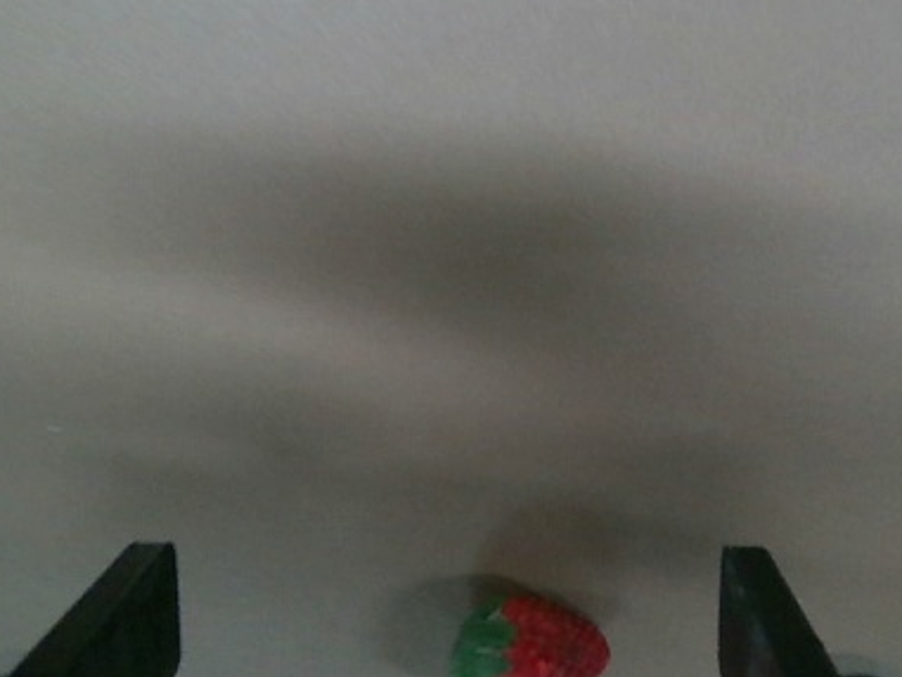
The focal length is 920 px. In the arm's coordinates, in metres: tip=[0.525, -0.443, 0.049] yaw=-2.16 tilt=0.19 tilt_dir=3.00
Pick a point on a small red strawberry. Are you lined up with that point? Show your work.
Small red strawberry: pixel (531, 656)
Where the gripper would land: (445, 419)
Gap right in the image: about 0.017 m
Gap up in the image: about -0.051 m
Image right, in the arm's axes = (cos(yaw), sin(yaw)) = (cos(-2.16), sin(-2.16)) = (-0.556, -0.831)
Image up, in the arm's axes = (-sin(yaw), cos(yaw)) = (0.831, -0.556)
Move = gap right * image right + gap up * image up = 0.017 * (-0.556, -0.831) + (-0.051) * (0.831, -0.556) = (-0.052, 0.014) m
Target = tip + move = (0.525, -0.443) + (-0.052, 0.014) = (0.473, -0.429) m
Distance to move = sqrt((-0.052)^2 + 0.014^2) = 0.054 m
Lined up (within 0.02 m)? 0.054 >= 0.02, so no
